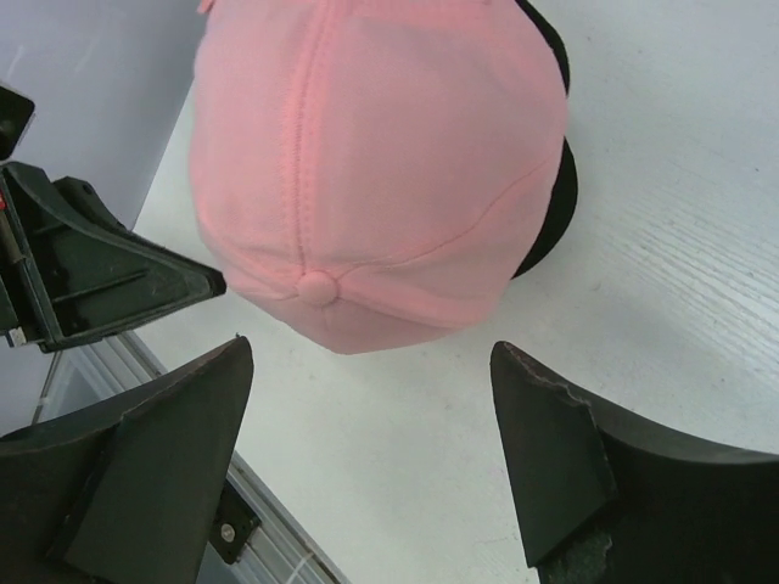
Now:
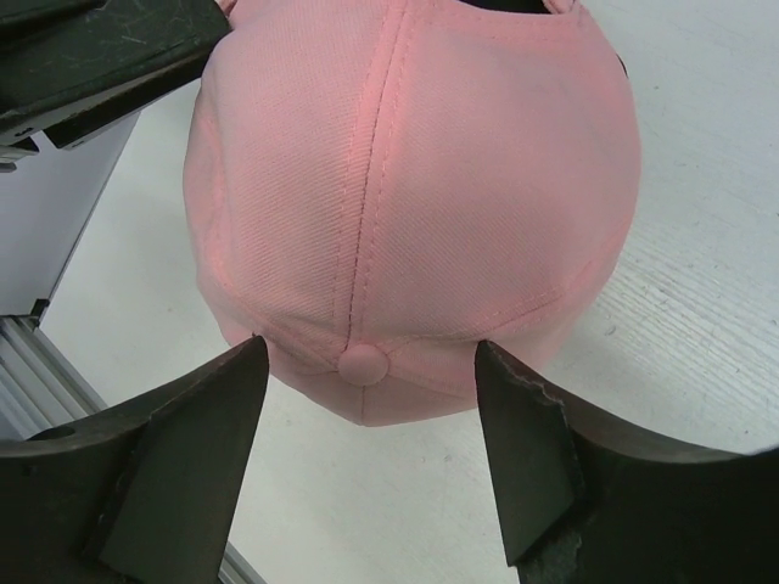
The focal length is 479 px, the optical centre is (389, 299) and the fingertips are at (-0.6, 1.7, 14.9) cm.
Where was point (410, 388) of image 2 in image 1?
[364, 311]
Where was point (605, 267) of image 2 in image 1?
[525, 199]
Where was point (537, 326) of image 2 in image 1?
[466, 251]
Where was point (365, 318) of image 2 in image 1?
[311, 247]
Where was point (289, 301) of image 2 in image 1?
[253, 237]
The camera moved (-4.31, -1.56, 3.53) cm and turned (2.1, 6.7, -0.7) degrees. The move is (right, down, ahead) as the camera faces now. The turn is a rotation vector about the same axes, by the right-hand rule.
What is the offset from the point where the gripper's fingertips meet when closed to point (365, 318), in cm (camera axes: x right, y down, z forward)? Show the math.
Match in image 1: (311, 247)
Lens distortion: small
Without the rotation = (311, 247) rotated by (-2.1, -6.7, 0.7) degrees = (253, 262)
Disparity in x = 253 − 365 = -112 px
Pixels from centre = 253 − 389 = -136 px
Depth = (focal length × move right − pixels from centre × move ahead) / disparity = (479 × (-4.31) − (-136) × 3.53) / (-112) = (-2064.49 − (-480.08)) / (-112) = -1584.41 / (-112) = 14.1 cm
Right of the camera = (x − centre x) × depth / focal length = (365 − 389) × 14.1 / 479 = -0.7 cm
Down from the camera = (y − centre y) × depth / focal length = (318 − 299) × 14.1 / 479 = 0.6 cm
From the fingertips = (right, down, depth) − fingertips = (-0.7, 0.6, 14.1) − (-0.6, 1.7, 14.9) = (-0.1, -1.1, -0.8) cm
Between the fingers? maybe
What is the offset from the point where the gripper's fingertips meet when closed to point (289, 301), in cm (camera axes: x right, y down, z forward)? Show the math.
Match in image 1: (253, 237)
Lens distortion: small
Without the rotation = (253, 237) rotated by (-2.1, -6.7, 0.7) degrees = (192, 251)
Disparity in x = 192 − 289 = -97 px
Pixels from centre = 192 − 389 = -197 px
Depth = (focal length × move right − pixels from centre × move ahead) / disparity = (479 × (-4.31) − (-197) × 3.53) / (-97) = (-2064.49 − (-695.41)) / (-97) = -1369.08 / (-97) = 14.1 cm
Right of the camera = (x − centre x) × depth / focal length = (289 − 389) × 14.1 / 479 = -2.9 cm
Down from the camera = (y − centre y) × depth / focal length = (301 − 299) × 14.1 / 479 = 0.1 cm
From the fingertips = (right, down, depth) − fingertips = (-2.9, 0.1, 14.1) − (-0.6, 1.7, 14.9) = (-2.3, -1.6, -0.8) cm
Between the fingers? maybe
